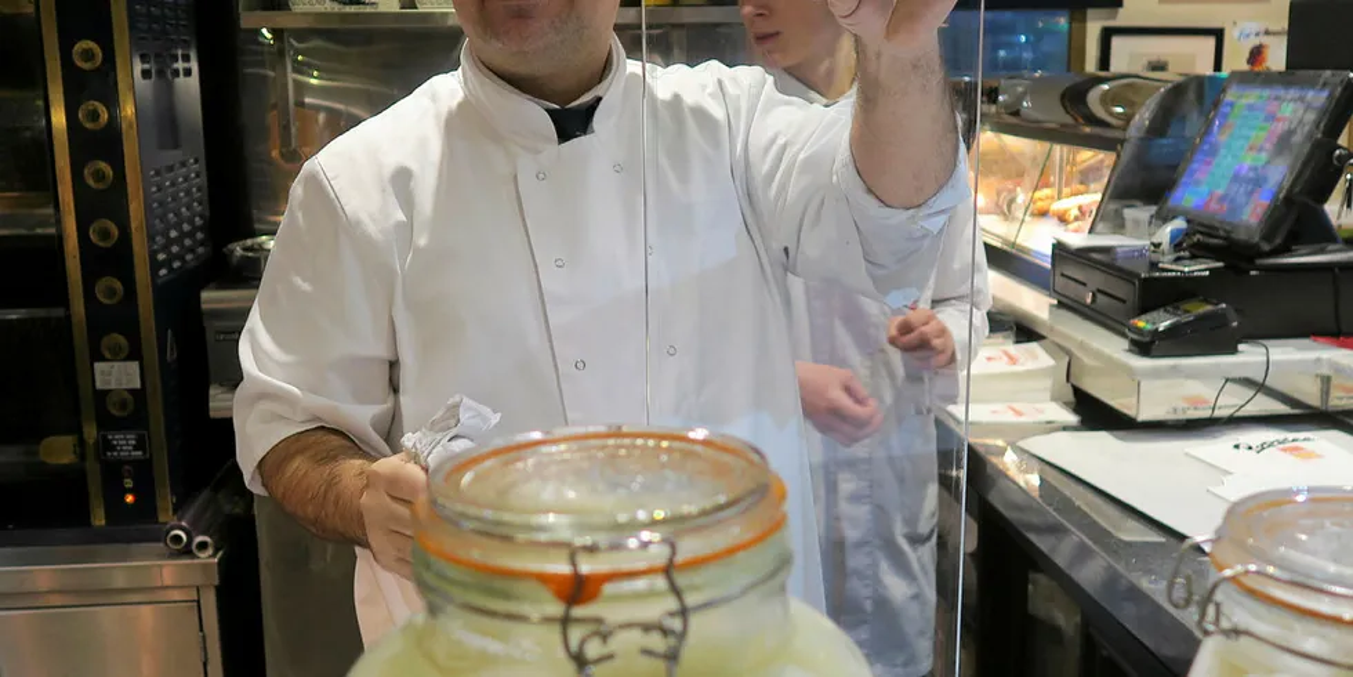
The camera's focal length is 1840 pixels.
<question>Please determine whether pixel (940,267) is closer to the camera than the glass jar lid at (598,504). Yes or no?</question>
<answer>no</answer>
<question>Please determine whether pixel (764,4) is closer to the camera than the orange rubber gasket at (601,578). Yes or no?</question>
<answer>no</answer>
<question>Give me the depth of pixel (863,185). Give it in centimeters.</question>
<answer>81.3 cm</answer>
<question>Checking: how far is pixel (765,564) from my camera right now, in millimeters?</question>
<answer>584 mm</answer>
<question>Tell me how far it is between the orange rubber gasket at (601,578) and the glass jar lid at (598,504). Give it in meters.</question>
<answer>0.030 m</answer>
